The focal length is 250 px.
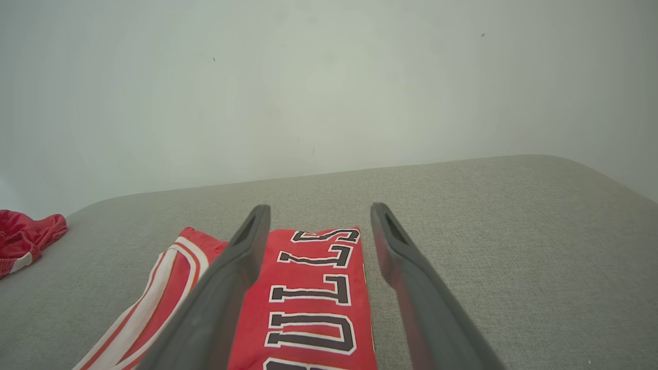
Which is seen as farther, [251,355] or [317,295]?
[317,295]

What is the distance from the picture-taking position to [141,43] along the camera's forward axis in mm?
561

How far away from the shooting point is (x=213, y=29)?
531 mm

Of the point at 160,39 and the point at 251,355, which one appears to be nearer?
the point at 251,355

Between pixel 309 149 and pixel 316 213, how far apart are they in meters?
0.32

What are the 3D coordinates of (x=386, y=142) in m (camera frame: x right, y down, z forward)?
(0.134, -0.147, 0.599)

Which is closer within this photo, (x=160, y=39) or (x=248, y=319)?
(x=248, y=319)

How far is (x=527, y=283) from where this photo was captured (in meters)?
0.21

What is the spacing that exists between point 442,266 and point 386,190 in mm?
160

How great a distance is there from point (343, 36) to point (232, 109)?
0.30 meters

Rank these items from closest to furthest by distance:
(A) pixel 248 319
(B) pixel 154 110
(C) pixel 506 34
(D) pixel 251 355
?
(D) pixel 251 355, (A) pixel 248 319, (C) pixel 506 34, (B) pixel 154 110

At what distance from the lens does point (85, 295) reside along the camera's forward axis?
28.0 cm

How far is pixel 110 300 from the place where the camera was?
0.27m

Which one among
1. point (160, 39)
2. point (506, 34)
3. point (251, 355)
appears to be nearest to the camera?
point (251, 355)

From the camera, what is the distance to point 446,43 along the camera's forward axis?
494mm

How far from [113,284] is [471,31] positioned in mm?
715

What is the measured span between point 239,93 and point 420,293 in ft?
2.09

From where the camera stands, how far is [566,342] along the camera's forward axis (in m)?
0.17

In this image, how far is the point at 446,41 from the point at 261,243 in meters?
0.58

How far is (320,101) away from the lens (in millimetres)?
574

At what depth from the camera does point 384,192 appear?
0.37m

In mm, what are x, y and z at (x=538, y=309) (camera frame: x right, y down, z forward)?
(163, 83, 190)

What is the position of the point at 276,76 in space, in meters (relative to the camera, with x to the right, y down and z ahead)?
(-0.121, -0.286, 0.560)
